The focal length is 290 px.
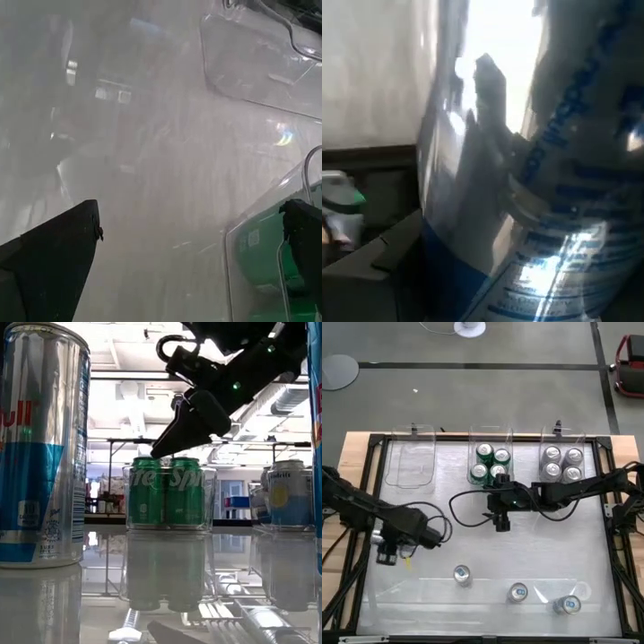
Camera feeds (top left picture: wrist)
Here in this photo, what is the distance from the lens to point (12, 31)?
0.280 metres

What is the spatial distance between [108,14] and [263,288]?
1.064ft

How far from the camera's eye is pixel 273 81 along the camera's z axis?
0.383m

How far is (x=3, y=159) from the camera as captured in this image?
21.9 centimetres

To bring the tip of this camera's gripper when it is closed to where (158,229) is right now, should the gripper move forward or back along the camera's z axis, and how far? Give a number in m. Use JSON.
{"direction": "forward", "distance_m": 0.123}

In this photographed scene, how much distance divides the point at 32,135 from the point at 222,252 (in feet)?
0.597

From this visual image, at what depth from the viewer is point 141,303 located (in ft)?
0.661

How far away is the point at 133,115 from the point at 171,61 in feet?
0.325

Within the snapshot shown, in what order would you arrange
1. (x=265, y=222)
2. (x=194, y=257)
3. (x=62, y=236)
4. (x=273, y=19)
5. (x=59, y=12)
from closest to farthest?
(x=62, y=236) < (x=265, y=222) < (x=194, y=257) < (x=59, y=12) < (x=273, y=19)

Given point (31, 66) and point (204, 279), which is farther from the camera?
point (31, 66)

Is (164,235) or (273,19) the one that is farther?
(273,19)

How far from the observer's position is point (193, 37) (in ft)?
1.223

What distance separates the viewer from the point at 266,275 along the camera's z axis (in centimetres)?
19.8

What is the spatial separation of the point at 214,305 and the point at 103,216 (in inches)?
4.23

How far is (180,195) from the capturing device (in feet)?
0.832

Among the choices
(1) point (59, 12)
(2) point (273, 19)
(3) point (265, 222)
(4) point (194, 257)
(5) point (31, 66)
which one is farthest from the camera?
(2) point (273, 19)

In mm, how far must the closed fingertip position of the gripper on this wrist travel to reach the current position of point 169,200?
139

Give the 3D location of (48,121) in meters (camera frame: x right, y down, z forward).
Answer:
(-0.095, -0.033, 0.246)

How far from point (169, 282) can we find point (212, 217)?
0.068 metres

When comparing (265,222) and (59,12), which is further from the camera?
(59,12)

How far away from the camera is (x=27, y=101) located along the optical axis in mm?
249

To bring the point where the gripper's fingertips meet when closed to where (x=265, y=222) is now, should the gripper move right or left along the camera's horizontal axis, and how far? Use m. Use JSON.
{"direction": "right", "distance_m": 0.061}

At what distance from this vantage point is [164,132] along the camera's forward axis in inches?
11.07

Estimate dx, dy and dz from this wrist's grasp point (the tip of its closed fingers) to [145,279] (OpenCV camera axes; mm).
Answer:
(-24, 67, 101)

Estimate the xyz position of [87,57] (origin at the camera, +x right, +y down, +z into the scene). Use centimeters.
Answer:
(-7.5, -10.5, 29.5)

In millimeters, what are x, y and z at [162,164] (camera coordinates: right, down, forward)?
(1, 3, 263)

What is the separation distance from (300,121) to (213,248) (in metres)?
0.218
